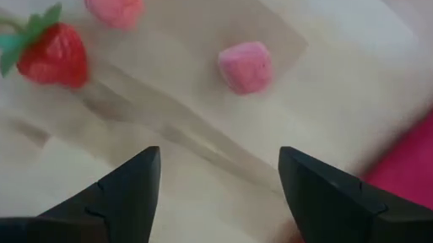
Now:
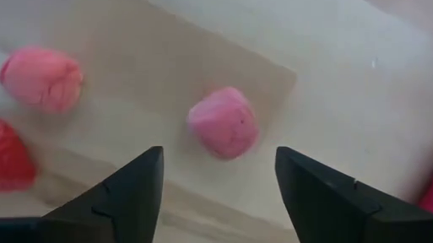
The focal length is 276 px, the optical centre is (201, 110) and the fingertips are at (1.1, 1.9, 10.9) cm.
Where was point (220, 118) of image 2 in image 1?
[247, 60]
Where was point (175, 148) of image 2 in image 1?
[199, 82]
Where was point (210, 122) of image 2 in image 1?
[238, 62]
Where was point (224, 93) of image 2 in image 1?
[251, 44]
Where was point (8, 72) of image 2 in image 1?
out of view
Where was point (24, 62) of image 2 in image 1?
out of view
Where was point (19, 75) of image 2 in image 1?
out of view
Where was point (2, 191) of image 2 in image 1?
[63, 84]
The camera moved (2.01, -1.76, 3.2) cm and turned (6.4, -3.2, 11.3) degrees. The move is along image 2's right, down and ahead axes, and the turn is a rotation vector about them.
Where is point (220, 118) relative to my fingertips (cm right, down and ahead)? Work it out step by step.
In image 1: (247, 60)
Lens distortion: small
Without the rotation = (247, 60) rotated by (-6.4, 3.2, -11.3) degrees = (254, 81)
Parallax in y = 81 - 118 = -37 px
Pixels from centre = 81 - 110 = -29 px
Depth = (focal length · move down - pixels from centre · move ahead) / parallax = (276 · (-1.76) - (-29) · 3.2) / (-37) = (-485.76 - (-92.8)) / (-37) = -392.96 / (-37) = 10.6 cm
Right of the camera = (x - centre x) · depth / focal length = (220 - 201) · 10.6 / 276 = 0.7 cm
Down from the camera = (y - centre y) · depth / focal length = (118 - 110) · 10.6 / 276 = 0.3 cm
From the fingertips = (right, down, depth) - fingertips = (0.7, 0.3, 10.6) - (1.1, 1.9, 10.9) = (-0.4, -1.6, -0.3) cm
Between the fingers? maybe
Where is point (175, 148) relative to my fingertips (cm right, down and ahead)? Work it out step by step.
In image 1: (199, 82)
Lens distortion: small
Without the rotation = (199, 82) rotated by (-6.4, 3.2, -11.3) degrees = (212, 112)
Parallax in x = 212 - 175 = 37 px
Pixels from centre = 212 - 201 = 11 px
Depth = (focal length · move right - pixels from centre · move ahead) / parallax = (276 · 2.01 - 11 · 3.2) / 37 = (554.76 - 35.2) / 37 = 519.56 / 37 = 14.0 cm
Right of the camera = (x - centre x) · depth / focal length = (175 - 201) · 14.0 / 276 = -1.3 cm
Down from the camera = (y - centre y) · depth / focal length = (148 - 110) · 14.0 / 276 = 1.9 cm
From the fingertips = (right, down, depth) - fingertips = (-1.3, 1.9, 14.0) - (1.1, 1.9, 10.9) = (-2.4, 0.0, 3.1) cm
Between the fingers? no
